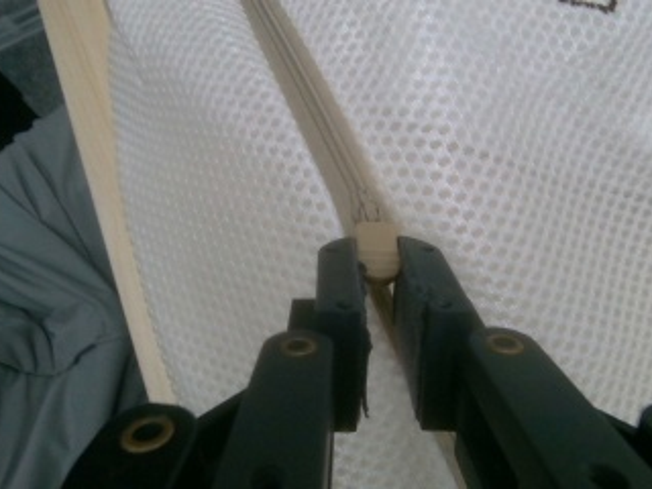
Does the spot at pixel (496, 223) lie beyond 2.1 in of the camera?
yes
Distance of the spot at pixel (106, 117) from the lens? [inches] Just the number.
8.2
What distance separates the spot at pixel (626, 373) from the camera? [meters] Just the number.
0.119
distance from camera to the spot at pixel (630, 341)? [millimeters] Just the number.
123
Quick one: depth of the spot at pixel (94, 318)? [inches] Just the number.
9.2
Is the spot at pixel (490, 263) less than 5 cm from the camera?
no
